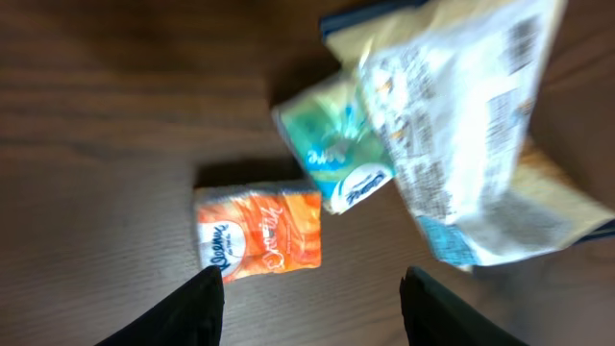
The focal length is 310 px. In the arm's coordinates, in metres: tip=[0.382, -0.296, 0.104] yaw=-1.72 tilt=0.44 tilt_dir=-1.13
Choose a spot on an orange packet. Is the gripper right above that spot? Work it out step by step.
Orange packet: at (257, 217)
Where the gripper would land: (251, 203)
Error right in the picture ≈ 0.002 m
Error up in the picture ≈ -0.009 m
Picture right, in the arm's axes = (cos(yaw), sin(yaw)) = (cos(-1.72), sin(-1.72)) = (-0.149, -0.989)
Picture up, in the arm's axes = (-sin(yaw), cos(yaw)) = (0.989, -0.149)
Move = error right × picture right + error up × picture up = 0.002 × (-0.149, -0.989) + (-0.009) × (0.989, -0.149) = (-0.009, -0.001) m
New position = tip + move = (0.382, -0.296) + (-0.009, -0.001) = (0.373, -0.297) m
Distance to move = √((-0.009)² + (-0.001)²) = 0.009 m
Lined up (within 0.02 m)? 0.009 < 0.02, so yes
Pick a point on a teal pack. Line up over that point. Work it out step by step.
Teal pack: at (333, 143)
Where the gripper would land: (251, 203)
Error right in the picture ≈ 0.046 m
Error up in the picture ≈ 0.032 m
Picture right, in the arm's axes = (cos(yaw), sin(yaw)) = (cos(-1.72), sin(-1.72)) = (-0.149, -0.989)
Picture up, in the arm's axes = (-sin(yaw), cos(yaw)) = (0.989, -0.149)
Move = error right × picture right + error up × picture up = 0.046 × (-0.149, -0.989) + 0.032 × (0.989, -0.149) = (0.025, -0.050) m
New position = tip + move = (0.382, -0.296) + (0.025, -0.050) = (0.407, -0.346) m
Distance to move = √(0.025² + (-0.050)²) = 0.056 m
Lined up already (within 0.02 m)? 0.056 ≥ 0.02, so no
